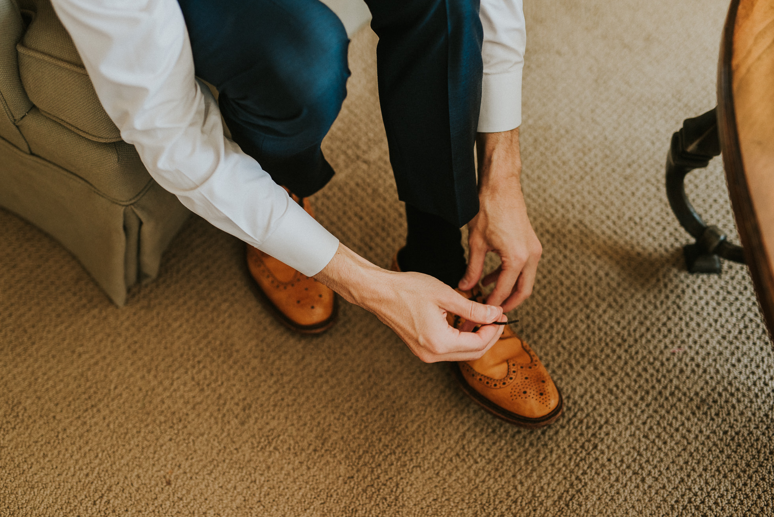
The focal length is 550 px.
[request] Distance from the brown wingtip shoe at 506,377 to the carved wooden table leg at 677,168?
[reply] approx 35.8 cm
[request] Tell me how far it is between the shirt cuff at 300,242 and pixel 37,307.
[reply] About 47.1 cm, straight-line.
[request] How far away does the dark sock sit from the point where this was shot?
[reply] Around 65.2 cm.
